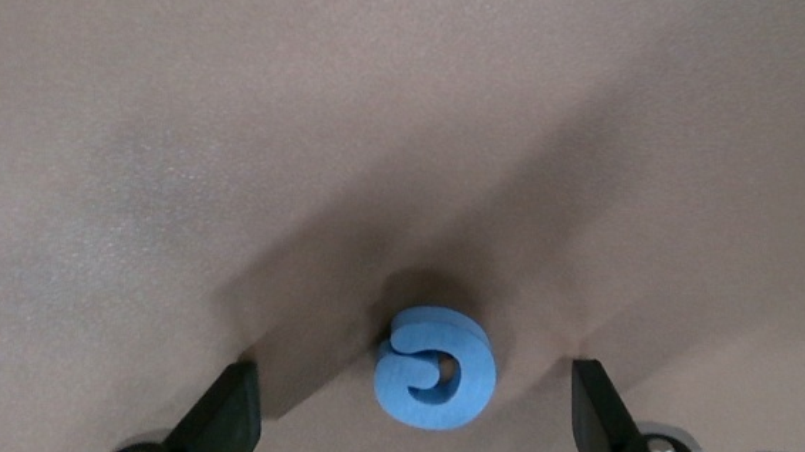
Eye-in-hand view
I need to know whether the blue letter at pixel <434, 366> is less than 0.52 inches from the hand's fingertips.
No.
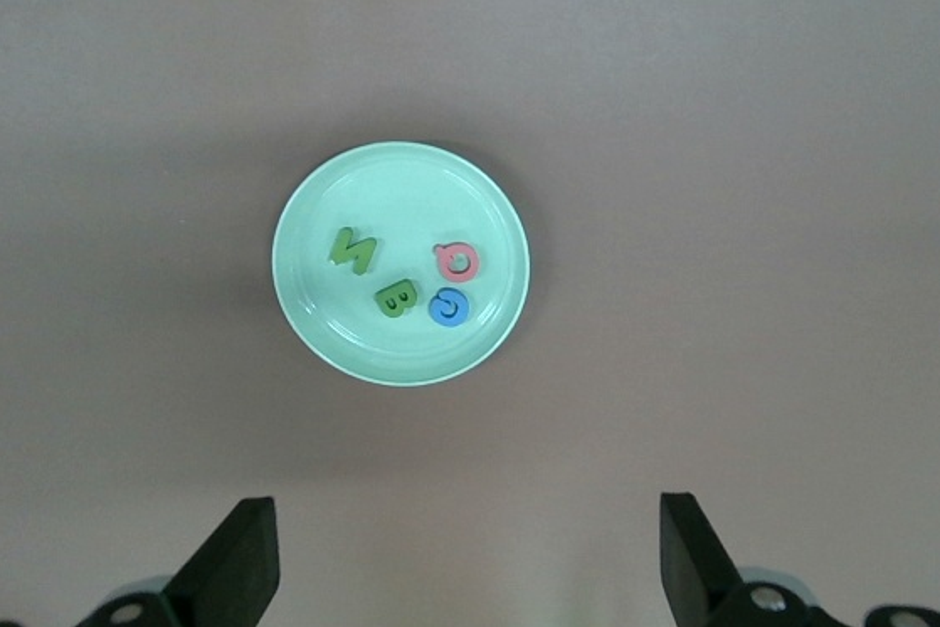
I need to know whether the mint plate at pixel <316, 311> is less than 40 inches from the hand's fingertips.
Yes.
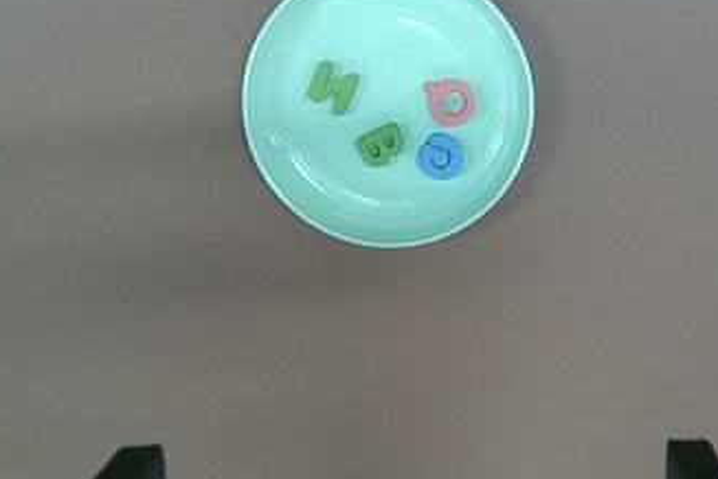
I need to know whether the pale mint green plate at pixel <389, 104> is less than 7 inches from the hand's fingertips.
No.
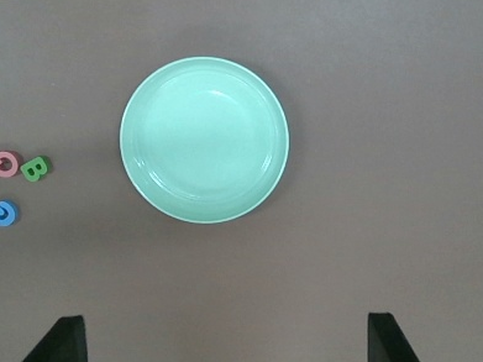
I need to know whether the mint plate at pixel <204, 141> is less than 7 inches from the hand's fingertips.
No.
